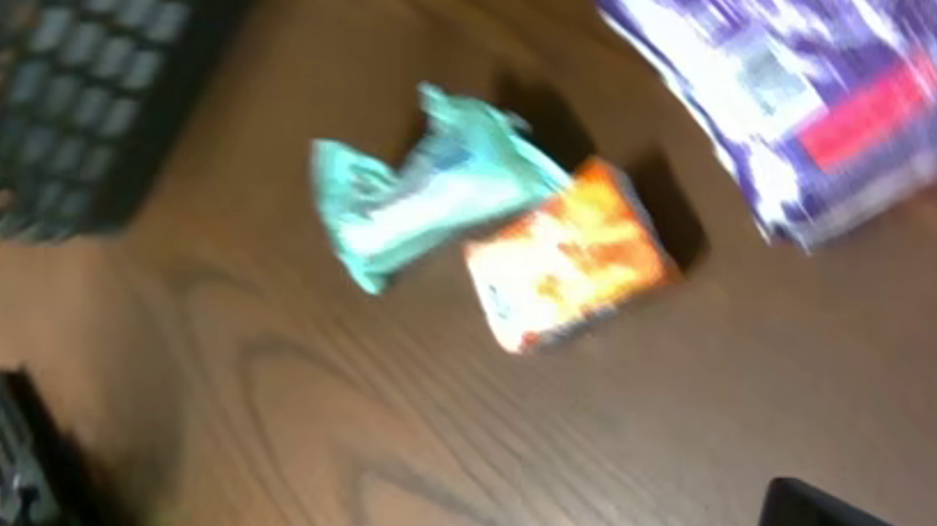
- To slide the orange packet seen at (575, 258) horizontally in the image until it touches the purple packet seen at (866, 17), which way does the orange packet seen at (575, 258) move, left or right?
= right
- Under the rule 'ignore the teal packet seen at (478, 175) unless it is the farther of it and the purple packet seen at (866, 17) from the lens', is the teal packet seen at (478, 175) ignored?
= no
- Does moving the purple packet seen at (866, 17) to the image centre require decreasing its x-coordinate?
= yes
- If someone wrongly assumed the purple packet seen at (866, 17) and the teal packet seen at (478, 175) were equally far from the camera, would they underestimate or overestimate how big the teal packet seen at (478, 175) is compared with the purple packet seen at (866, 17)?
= underestimate
